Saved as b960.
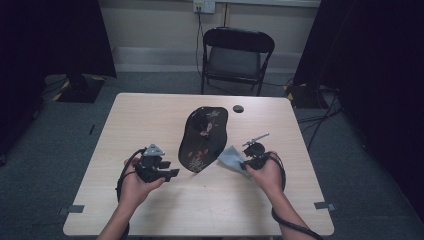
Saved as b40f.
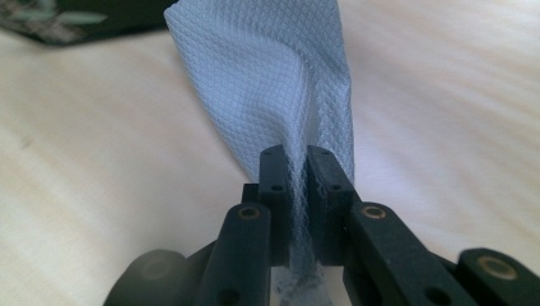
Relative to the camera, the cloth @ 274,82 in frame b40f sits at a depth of 10 cm.
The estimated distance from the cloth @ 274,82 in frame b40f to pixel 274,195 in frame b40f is 4 cm.
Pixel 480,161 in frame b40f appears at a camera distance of 13 cm.
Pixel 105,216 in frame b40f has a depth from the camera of 14 cm.
